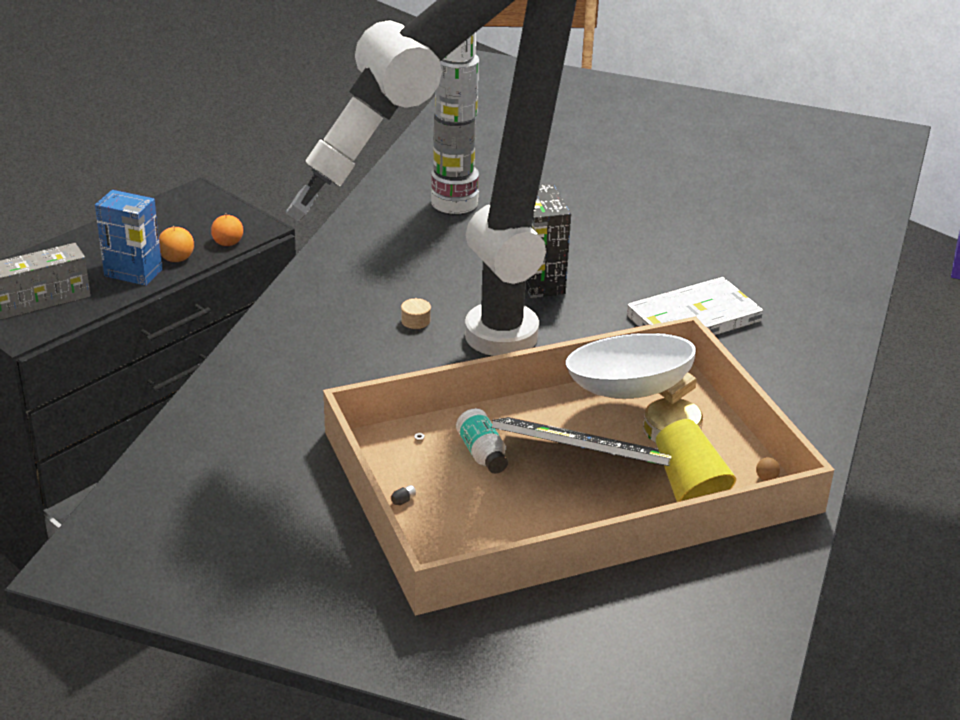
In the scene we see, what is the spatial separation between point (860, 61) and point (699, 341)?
2.431 m

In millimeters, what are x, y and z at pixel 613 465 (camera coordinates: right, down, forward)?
(190, 150, 2186)

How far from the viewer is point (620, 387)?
84.56 inches

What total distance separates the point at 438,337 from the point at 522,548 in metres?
0.588

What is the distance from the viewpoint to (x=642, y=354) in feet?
7.554

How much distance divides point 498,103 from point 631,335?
99.1 centimetres

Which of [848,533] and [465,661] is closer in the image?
[465,661]

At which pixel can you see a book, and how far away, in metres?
(581, 440), 2.055 metres

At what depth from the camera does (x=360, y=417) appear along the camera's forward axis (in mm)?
2234

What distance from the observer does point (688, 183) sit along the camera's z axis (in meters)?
2.889

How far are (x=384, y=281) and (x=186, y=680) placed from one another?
3.203 ft

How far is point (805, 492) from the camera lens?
2081 mm

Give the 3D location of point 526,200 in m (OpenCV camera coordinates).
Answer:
(0.069, -0.237, 2.279)

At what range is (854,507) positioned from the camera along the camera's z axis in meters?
3.507

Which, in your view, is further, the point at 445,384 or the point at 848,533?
the point at 848,533

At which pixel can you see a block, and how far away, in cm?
[298, 207], 211.6 cm

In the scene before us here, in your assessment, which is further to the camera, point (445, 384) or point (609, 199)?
point (609, 199)

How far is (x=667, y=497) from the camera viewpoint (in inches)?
83.92

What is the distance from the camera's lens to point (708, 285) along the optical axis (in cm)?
255.2
